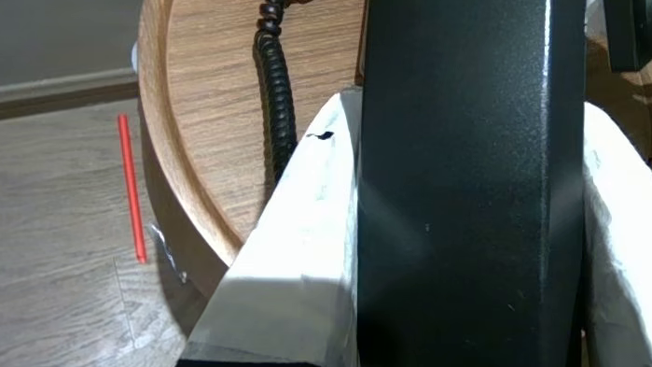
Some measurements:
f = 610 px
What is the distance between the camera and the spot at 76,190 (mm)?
Approx. 985 millimeters

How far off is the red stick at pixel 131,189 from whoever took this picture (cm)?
Approx. 99.7 centimeters

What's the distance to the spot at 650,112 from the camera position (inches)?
Approx. 18.6 inches

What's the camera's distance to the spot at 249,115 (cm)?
Approx. 39.6 centimeters

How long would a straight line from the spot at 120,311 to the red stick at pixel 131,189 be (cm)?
Approx. 18.7 centimeters

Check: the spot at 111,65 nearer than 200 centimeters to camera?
Yes

